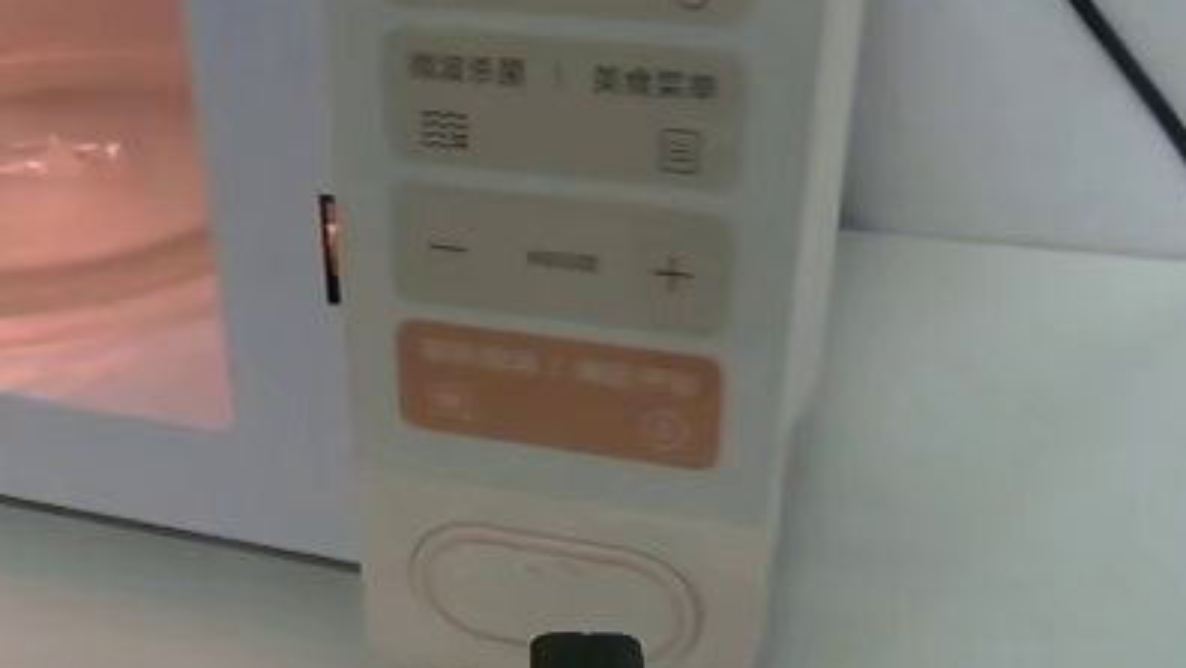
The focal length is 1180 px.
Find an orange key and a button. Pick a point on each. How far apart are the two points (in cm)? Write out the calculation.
Orange key: at (555, 396), depth ≈ 21.2 cm
Button: at (555, 588), depth ≈ 23.2 cm
Gap in the image plane ≈ 4.0 cm
Depth gap = 23.2 − 21.2 = 2.0 cm
Distance = √(gap in the image plane² + depth gap²) = √(4.0² + 2.0²) = 4.5 cm
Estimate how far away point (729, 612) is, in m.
0.225
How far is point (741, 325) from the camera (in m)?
0.197
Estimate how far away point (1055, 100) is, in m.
0.462
